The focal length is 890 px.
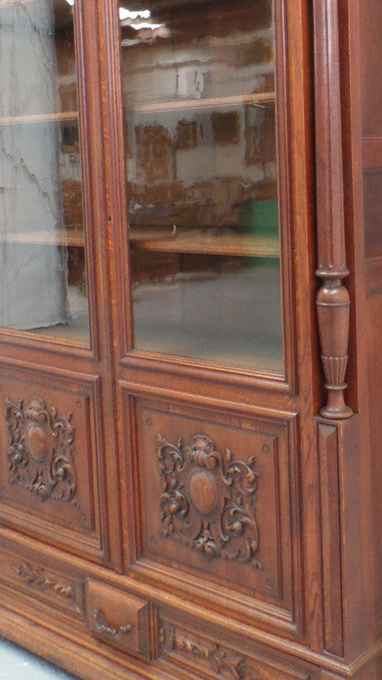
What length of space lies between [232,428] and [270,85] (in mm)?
702

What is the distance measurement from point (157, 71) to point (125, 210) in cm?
32

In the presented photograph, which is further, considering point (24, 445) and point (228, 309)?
point (24, 445)

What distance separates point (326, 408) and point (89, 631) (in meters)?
0.97

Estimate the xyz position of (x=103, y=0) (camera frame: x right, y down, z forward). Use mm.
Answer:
(-197, -754, 1912)

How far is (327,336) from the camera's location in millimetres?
1639

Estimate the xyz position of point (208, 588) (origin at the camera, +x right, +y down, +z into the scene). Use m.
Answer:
(0.04, 0.53, 1.98)

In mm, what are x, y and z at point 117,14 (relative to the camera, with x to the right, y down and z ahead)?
(-166, -723, 1915)

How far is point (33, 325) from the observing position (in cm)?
235

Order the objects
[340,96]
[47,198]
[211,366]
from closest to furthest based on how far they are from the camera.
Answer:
1. [340,96]
2. [211,366]
3. [47,198]

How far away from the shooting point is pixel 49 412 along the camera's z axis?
2.32 m

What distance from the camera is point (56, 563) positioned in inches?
92.4

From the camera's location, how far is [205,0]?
6.05 feet

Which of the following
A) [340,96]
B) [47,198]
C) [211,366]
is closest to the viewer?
[340,96]

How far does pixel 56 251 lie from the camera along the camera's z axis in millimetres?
2275

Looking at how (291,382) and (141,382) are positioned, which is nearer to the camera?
(291,382)

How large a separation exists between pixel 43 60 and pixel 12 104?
173 millimetres

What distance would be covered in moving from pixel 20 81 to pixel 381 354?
1.22 m

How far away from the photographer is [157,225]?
2013 mm

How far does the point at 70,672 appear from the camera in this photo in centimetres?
230

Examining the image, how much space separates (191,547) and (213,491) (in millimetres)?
165

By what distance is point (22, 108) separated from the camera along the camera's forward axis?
91.1 inches
